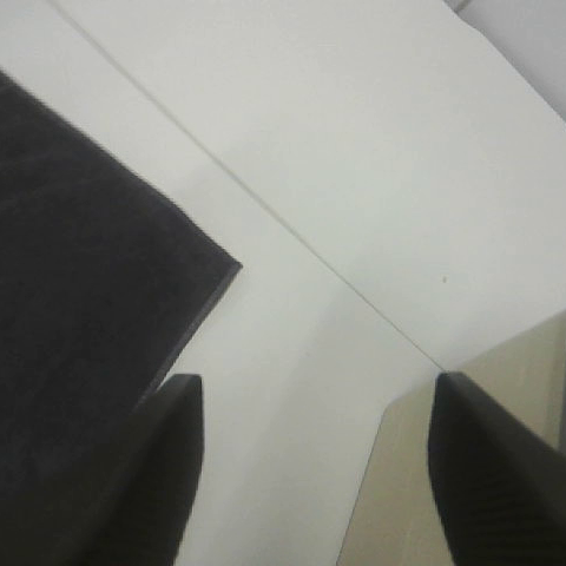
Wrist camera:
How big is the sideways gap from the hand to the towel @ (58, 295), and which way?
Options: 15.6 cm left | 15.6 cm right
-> 15.6 cm left
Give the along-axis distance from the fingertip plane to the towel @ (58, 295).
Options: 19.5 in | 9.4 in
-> 9.4 in
